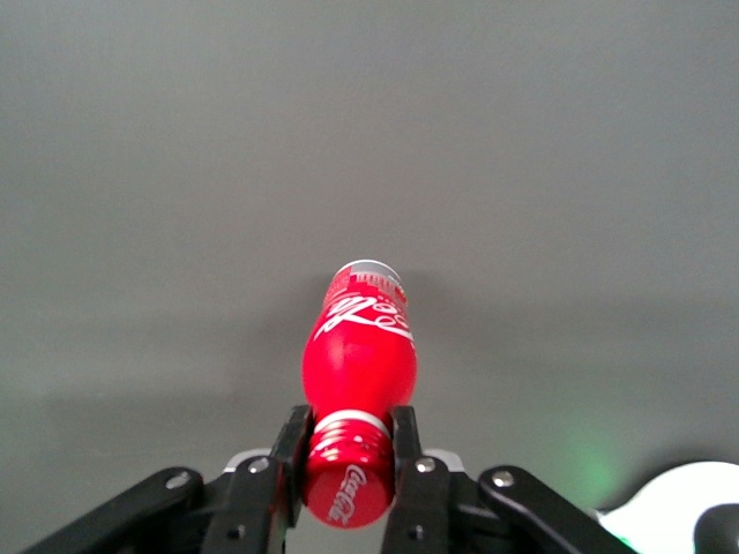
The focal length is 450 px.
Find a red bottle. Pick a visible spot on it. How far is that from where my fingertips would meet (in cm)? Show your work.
Where the fingertips would meet: at (346, 430), depth ≈ 15.5 cm
Red bottle: at (360, 352), depth ≈ 18.2 cm
Ahead = object depth - fingertip depth = 18.2 - 15.5 = 2.7 cm
Right of the fingertips ≈ 0.4 cm
Down from the fingertips ≈ -2.3 cm
Distance = sqrt(ahead^2 + right^2 + down^2) = sqrt(2.7^2 + 0.4^2 + (-2.3)^2) = 3.6 cm
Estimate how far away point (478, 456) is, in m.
0.42
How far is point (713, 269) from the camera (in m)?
0.37
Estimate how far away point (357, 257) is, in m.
0.36
